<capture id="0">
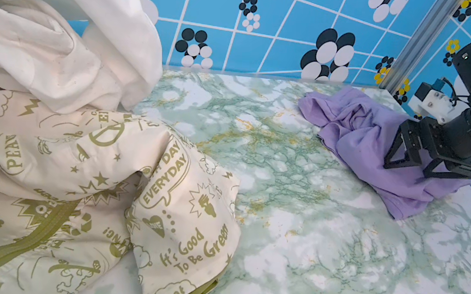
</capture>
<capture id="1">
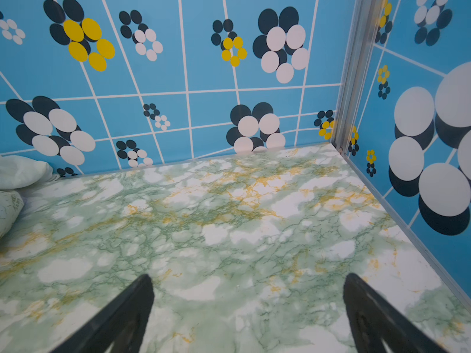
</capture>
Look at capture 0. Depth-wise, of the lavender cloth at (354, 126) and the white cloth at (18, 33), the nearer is the white cloth.
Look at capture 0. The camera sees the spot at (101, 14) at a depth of 0.307 m.
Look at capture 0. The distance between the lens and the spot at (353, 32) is 0.720 m.
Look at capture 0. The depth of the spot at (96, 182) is 0.303 m.
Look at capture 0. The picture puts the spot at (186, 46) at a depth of 0.613 m.
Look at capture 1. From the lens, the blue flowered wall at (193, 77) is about 0.435 m away.
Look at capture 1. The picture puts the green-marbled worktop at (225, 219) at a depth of 0.360 m.
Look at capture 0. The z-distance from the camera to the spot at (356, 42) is 0.744 m.
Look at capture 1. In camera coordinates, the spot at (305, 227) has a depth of 0.332 m.
